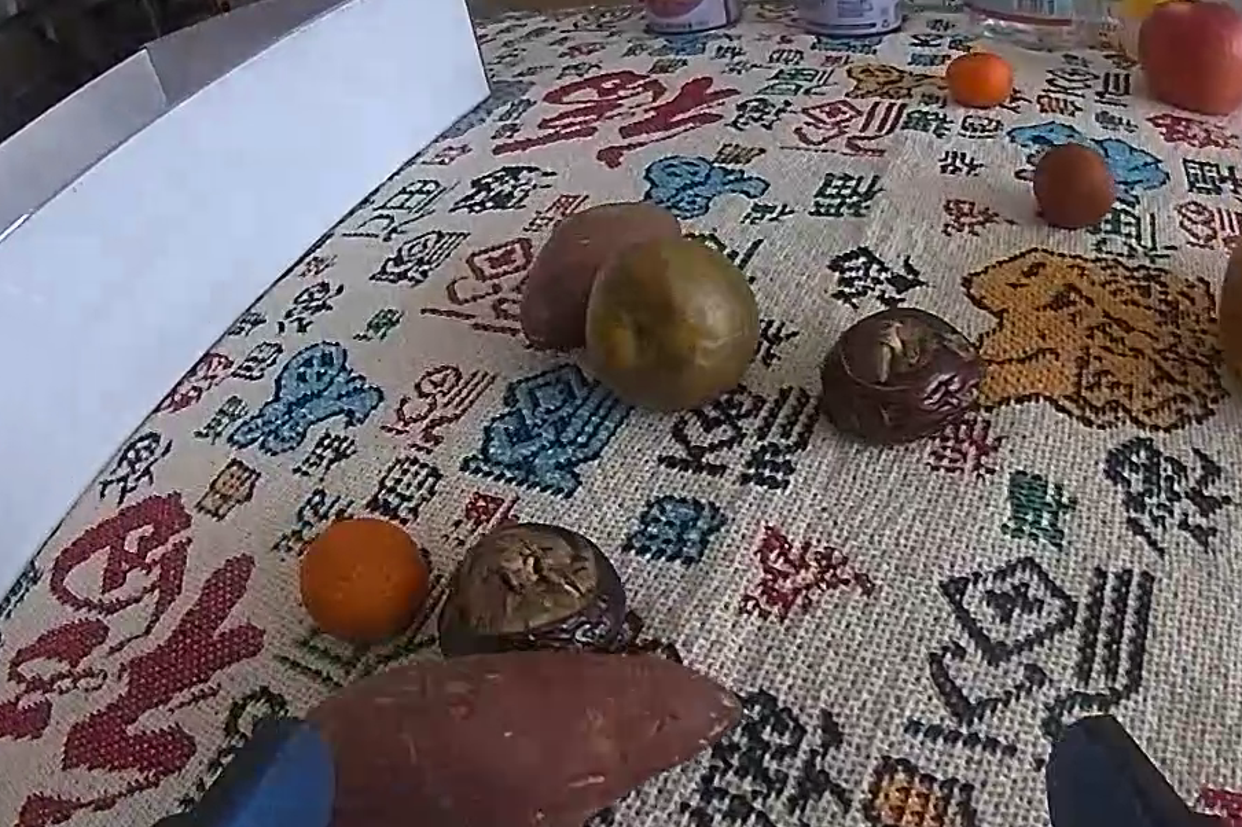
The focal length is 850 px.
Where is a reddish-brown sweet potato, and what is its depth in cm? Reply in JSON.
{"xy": [477, 757], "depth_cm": 13.9}
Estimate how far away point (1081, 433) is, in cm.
21.3
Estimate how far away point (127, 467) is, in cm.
27.7
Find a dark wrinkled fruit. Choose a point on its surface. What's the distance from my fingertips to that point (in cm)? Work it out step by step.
Where the fingertips would meet: pixel (690, 711), depth ≈ 12.9 cm
Dark wrinkled fruit: pixel (904, 372), depth ≈ 21.2 cm
Forward = object depth - fingertip depth = 21.2 - 12.9 = 8.3 cm
Right of the fingertips ≈ 5.6 cm
Down from the fingertips ≈ -6.4 cm
Total distance = sqrt(forward^2 + right^2 + down^2) = sqrt(8.3^2 + 5.6^2 + (-6.4)^2) = 11.9 cm
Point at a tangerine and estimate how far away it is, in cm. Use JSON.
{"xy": [363, 577], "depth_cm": 19.0}
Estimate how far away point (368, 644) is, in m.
0.202
